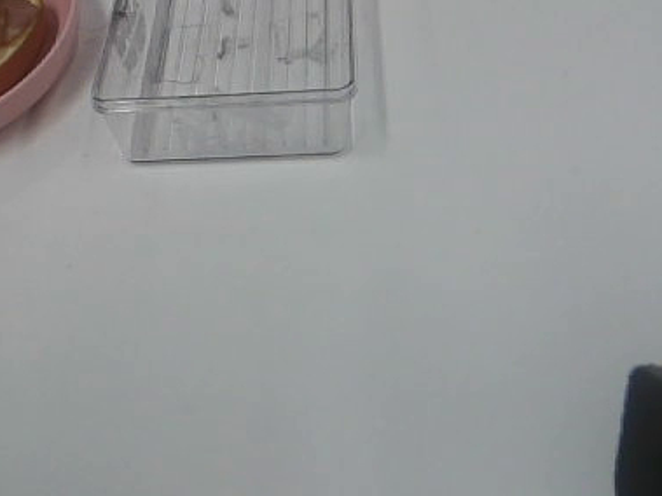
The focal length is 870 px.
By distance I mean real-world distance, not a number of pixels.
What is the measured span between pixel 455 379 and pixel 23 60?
12.03 inches

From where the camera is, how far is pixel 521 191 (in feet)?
1.428

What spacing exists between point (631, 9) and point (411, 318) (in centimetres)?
24.7

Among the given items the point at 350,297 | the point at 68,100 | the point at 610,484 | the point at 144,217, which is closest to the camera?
the point at 610,484

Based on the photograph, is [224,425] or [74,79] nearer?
[224,425]

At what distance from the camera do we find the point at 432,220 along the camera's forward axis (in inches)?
16.81

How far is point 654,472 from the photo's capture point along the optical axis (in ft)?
0.375

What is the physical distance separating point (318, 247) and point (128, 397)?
0.113 meters

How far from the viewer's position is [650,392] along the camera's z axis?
114mm

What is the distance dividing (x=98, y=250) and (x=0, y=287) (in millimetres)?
49

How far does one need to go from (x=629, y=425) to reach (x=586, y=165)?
340 mm

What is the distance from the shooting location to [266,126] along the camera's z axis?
441mm

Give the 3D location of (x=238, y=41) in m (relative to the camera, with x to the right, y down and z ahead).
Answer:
(-0.056, -0.124, 0.519)

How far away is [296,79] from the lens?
0.495 meters

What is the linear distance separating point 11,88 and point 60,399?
0.660 feet

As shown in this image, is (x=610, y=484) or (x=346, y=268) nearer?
(x=610, y=484)

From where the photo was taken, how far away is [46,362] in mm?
388

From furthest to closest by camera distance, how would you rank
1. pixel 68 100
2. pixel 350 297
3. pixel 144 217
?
pixel 68 100 → pixel 144 217 → pixel 350 297

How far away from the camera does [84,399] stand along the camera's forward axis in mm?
376

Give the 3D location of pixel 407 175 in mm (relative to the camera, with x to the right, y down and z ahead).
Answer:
(39, -37, 446)

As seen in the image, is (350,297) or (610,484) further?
(350,297)

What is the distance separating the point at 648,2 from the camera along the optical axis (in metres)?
0.515

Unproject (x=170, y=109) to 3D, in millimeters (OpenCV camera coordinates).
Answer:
(-80, -69, 427)
